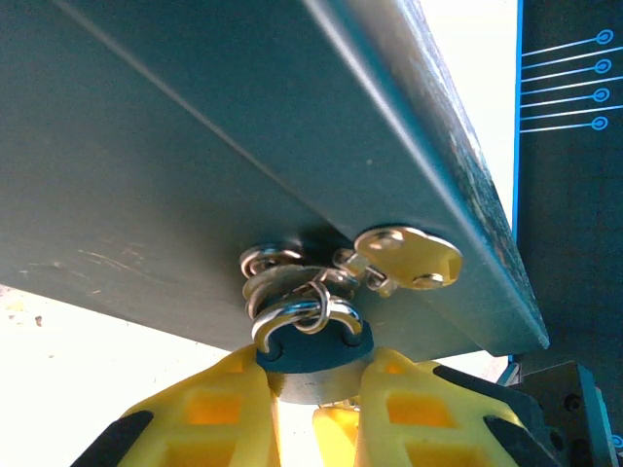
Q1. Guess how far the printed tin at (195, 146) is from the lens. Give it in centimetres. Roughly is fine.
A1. I'd say 5cm.

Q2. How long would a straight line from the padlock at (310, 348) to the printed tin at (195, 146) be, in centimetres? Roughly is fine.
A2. Just about 5cm.

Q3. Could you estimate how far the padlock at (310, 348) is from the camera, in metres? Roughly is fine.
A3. The padlock at (310, 348) sits about 0.08m away.

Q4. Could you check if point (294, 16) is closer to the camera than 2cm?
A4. No.

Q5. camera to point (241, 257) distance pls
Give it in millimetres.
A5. Point (241, 257) sits about 73mm away.

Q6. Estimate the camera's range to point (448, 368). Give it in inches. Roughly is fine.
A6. That's 5in.

